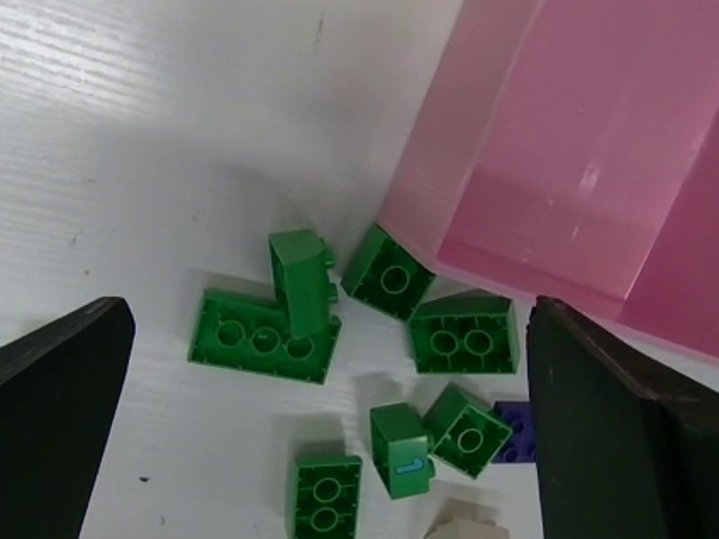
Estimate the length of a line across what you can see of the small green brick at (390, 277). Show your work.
True size ≈ 3.6 cm
Edge pixels: (354, 254), (422, 298)
Size in pixels = √((422 − 354)² + (298 − 254)²) = 81 px
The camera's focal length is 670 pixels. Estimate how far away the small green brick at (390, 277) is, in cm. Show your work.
Depth = focal length × true size / size in pixels = 670 × 3.6 / 81 = 29.8 cm
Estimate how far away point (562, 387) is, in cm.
10.7
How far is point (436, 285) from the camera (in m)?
0.318
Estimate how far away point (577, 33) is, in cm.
29.9
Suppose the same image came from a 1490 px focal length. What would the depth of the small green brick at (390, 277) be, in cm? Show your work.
Depth = focal length × true size / size in pixels = 1490 × 3.6 / 81 = 66.2 cm
